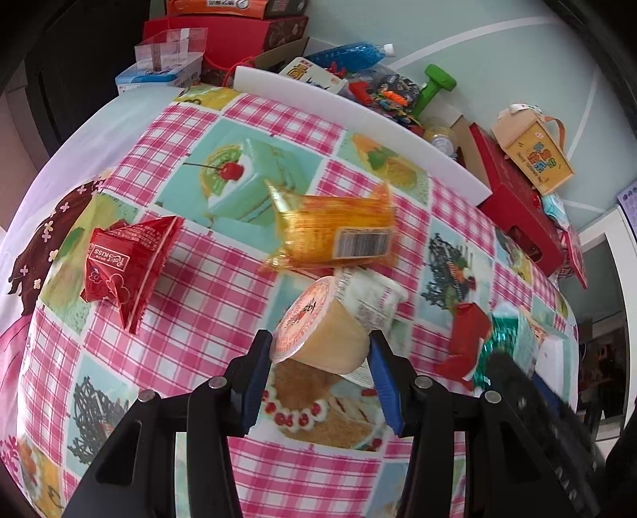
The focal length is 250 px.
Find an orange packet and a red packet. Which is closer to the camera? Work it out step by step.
Orange packet: at (335, 235), depth ≈ 15.7 cm
Red packet: at (127, 263), depth ≈ 10.5 cm
Compare the depths: 10.5 < 15.7
Answer: red packet
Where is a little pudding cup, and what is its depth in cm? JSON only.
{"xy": [319, 323], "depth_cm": 8.6}
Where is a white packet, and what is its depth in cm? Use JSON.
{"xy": [370, 295], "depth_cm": 17.8}
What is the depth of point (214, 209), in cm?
17.9
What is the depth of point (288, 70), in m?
0.293
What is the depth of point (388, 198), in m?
0.172
